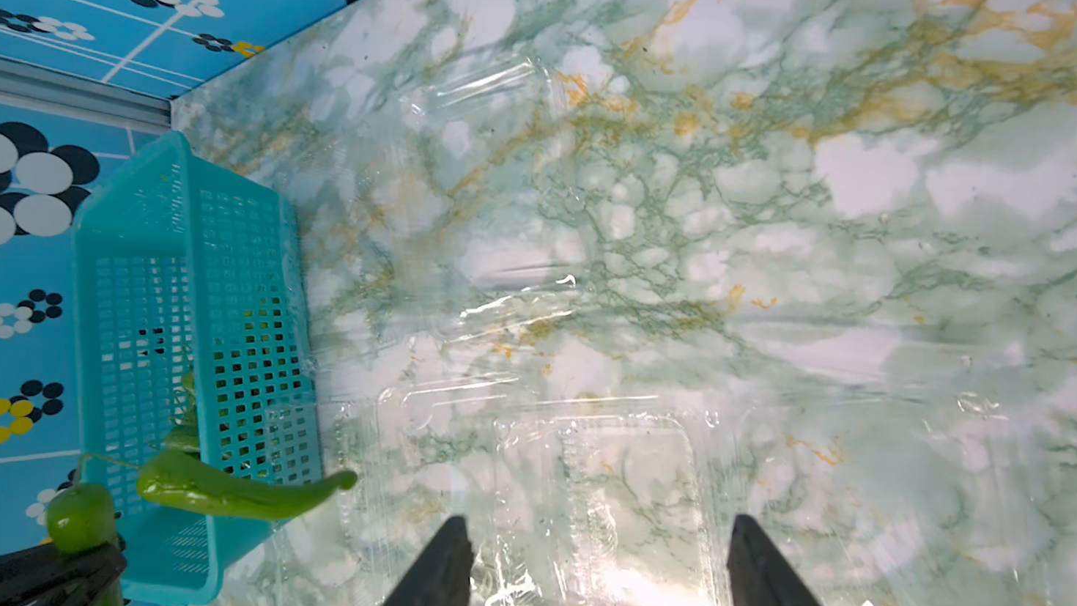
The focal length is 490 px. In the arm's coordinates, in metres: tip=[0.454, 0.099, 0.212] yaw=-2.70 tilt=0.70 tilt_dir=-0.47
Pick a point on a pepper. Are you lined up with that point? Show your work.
Pepper: at (184, 485)
Spot straight below the gripper: (748, 390)
Gap right in the picture ~ -0.242 m
Gap up in the picture ~ -0.042 m
Picture right, in the arm's axes = (cos(yaw), sin(yaw)) = (cos(-2.70), sin(-2.70)) = (-0.904, -0.427)
Picture up, in the arm's axes = (-sin(yaw), cos(yaw)) = (0.427, -0.904)
Move = gap right * picture right + gap up * picture up = -0.242 * (-0.904, -0.427) + (-0.042) * (0.427, -0.904) = (0.201, 0.141) m
Goal = tip + move = (0.454, 0.099) + (0.201, 0.141) = (0.655, 0.240) m
Distance to move = sqrt(0.201**2 + 0.141**2) = 0.246 m
Lined up (within 0.02 m)? 0.246 >= 0.02, so no
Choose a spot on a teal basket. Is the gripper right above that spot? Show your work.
Teal basket: at (213, 283)
Spot straight below the gripper: (748, 390)
Gap right in the picture ~ -0.417 m
Gap up in the picture ~ 0.054 m
Picture right, in the arm's axes = (cos(yaw), sin(yaw)) = (cos(-2.70), sin(-2.70)) = (-0.904, -0.427)
Picture up, in the arm's axes = (-sin(yaw), cos(yaw)) = (0.427, -0.904)
Move = gap right * picture right + gap up * picture up = -0.417 * (-0.904, -0.427) + 0.054 * (0.427, -0.904) = (0.400, 0.129) m
Goal = tip + move = (0.454, 0.099) + (0.400, 0.129) = (0.854, 0.228) m
Distance to move = sqrt(0.400**2 + 0.129**2) = 0.420 m
Lined up (within 0.02 m)? 0.420 >= 0.02, so no
